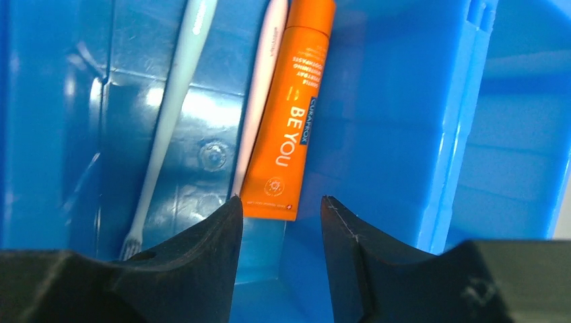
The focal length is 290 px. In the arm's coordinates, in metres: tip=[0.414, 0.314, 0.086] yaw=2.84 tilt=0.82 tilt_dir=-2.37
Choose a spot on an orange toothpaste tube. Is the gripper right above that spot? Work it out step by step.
Orange toothpaste tube: pixel (270, 193)
Going straight down, the gripper lands at: (237, 179)
Gap right in the picture ≈ 0.021 m
Gap up in the picture ≈ -0.011 m
Picture right, in the arm's axes = (cos(yaw), sin(yaw)) = (cos(2.84), sin(2.84)) = (-0.955, 0.297)
Picture up, in the arm's axes = (-sin(yaw), cos(yaw)) = (-0.297, -0.955)
Move = gap right × picture right + gap up × picture up = 0.021 × (-0.955, 0.297) + (-0.011) × (-0.297, -0.955) = (-0.017, 0.017) m
Target = tip + move = (0.414, 0.314) + (-0.017, 0.017) = (0.397, 0.331) m
Length of the move = √((-0.017)² + 0.017²) = 0.024 m
Lined up (within 0.02 m)? 0.024 ≥ 0.02, so no
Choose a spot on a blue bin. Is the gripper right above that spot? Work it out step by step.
Blue bin: pixel (441, 161)
Going straight down, the gripper lands at: (237, 179)
Gap right in the picture ≈ 0.061 m
Gap up in the picture ≈ 0.021 m
Picture right, in the arm's axes = (cos(yaw), sin(yaw)) = (cos(2.84), sin(2.84)) = (-0.955, 0.297)
Picture up, in the arm's axes = (-sin(yaw), cos(yaw)) = (-0.297, -0.955)
Move = gap right × picture right + gap up × picture up = 0.061 × (-0.955, 0.297) + 0.021 × (-0.297, -0.955) = (-0.064, -0.002) m
Target = tip + move = (0.414, 0.314) + (-0.064, -0.002) = (0.350, 0.312) m
Length of the move = √((-0.064)² + (-0.002)²) = 0.064 m
Lined up (within 0.02 m)? 0.064 ≥ 0.02, so no
